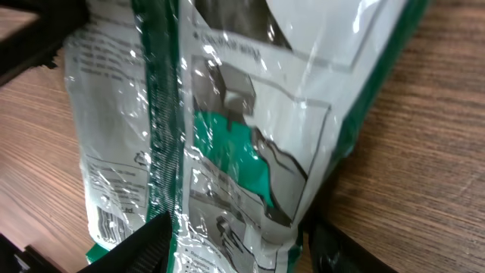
Q: Which half of the photo should I crop off to keep the barcode near x=115, y=231, left or right?
A: Right
Q: To approach the barcode near x=115, y=231 from the side away from the packet near x=216, y=141, do I come in from the left or right, in the camera view?
A: Left
Q: Does `assert z(the packet near x=216, y=141) >= z(the barcode near x=115, y=231)` pass, with z the distance along the camera's optical axis?
A: No
Q: In 'the packet near x=216, y=141 is ___ the camera than the barcode near x=115, y=231', which phrase, farther from or closer to, would make the sentence wrong?
A: Farther from
